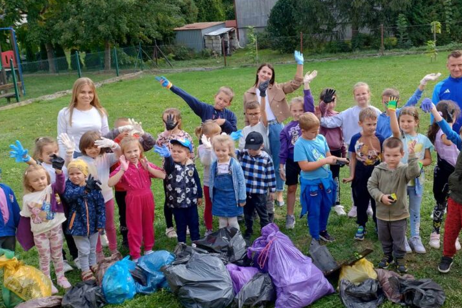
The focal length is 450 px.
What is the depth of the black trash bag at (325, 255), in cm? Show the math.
Endpoints: (311, 241), (334, 272)
Physical span ~ 38.2 cm
Apparent span = sqrt((334 - 311)**2 + (272 - 241)**2) = 39 px
Depth = focal length * physical span / apparent span = 450 * 38.2 / 39 = 440.8 cm
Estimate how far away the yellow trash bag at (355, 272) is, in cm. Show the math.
Endpoints: (338, 279), (375, 270)
Physical span ~ 35.5 cm
Apparent span = sqrt((375 - 338)**2 + (279 - 270)**2) = 38 px
Depth = focal length * physical span / apparent span = 450 * 35.5 / 38 = 420.4 cm
